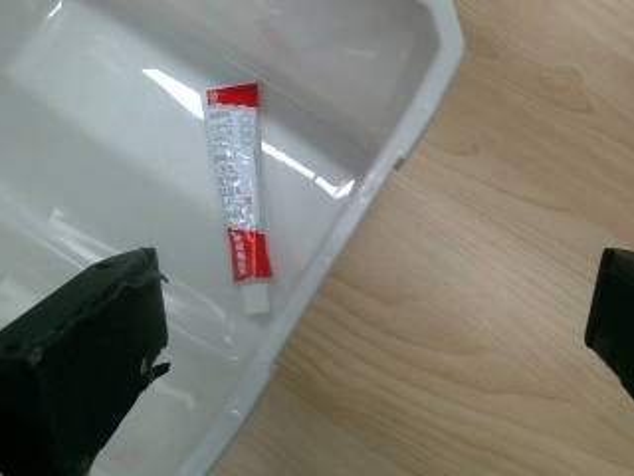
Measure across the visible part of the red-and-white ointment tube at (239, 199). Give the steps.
Real size: about 13.1 cm
Edges: (231, 85), (248, 312)
Apparent size = sqrt((248 - 231)^2 + (312 - 85)^2) = 228 px
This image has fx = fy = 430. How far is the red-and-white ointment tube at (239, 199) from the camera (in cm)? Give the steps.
Distance = focal length * real size / apparent size = 430 * 13.1 / 228 = 24.7 cm
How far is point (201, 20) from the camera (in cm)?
25.4
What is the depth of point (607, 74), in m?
0.26
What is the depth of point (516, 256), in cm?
25.2
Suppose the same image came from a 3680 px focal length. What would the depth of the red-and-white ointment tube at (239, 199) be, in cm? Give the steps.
Distance = focal length * real size / apparent size = 3680 * 13.1 / 228 = 211.4 cm
